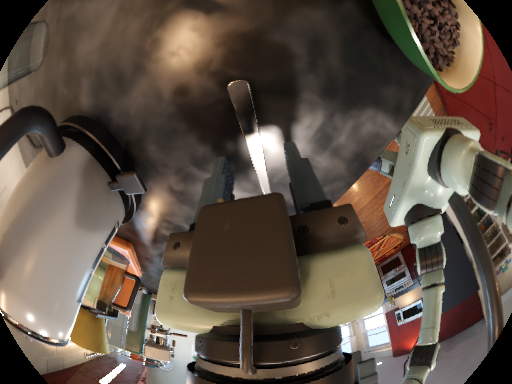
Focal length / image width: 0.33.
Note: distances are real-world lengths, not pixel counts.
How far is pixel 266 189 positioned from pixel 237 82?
115mm

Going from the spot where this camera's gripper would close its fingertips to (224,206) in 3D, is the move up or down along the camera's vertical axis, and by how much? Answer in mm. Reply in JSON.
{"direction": "down", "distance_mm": 33}

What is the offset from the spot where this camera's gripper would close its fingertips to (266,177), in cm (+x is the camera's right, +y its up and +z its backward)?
(1.0, -1.3, -2.2)

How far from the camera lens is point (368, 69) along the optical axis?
10.1 centimetres

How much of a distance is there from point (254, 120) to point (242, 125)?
0.037ft

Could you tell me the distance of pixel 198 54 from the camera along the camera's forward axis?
9.7 centimetres

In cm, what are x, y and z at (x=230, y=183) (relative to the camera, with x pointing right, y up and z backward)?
(-2.2, 0.7, -14.9)

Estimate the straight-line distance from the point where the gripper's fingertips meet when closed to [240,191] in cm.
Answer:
5.4

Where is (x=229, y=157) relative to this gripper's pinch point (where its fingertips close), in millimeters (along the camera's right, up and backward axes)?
(-28, 6, -10)

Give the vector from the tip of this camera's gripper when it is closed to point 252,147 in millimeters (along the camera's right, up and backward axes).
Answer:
(-4, 13, 3)

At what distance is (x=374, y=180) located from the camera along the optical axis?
1404 mm

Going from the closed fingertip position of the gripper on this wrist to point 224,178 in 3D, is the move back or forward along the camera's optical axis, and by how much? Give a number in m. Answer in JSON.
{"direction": "back", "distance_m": 0.029}

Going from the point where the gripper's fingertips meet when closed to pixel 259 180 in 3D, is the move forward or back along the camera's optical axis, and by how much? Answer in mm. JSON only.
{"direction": "forward", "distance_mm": 24}

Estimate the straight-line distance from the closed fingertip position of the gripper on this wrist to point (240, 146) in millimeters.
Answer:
22

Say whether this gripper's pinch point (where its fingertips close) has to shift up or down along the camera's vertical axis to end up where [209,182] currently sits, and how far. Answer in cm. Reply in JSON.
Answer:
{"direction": "down", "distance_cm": 2.1}

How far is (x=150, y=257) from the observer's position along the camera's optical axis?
33.9cm

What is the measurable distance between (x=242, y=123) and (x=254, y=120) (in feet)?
0.034

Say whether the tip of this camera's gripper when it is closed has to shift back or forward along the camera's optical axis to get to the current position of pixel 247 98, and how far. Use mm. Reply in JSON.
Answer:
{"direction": "back", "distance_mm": 35}

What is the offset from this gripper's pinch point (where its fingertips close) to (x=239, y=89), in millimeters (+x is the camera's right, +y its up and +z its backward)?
(-14, 52, 40)

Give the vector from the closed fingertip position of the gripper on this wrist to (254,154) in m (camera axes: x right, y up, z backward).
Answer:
(-0.003, 0.007, -0.002)
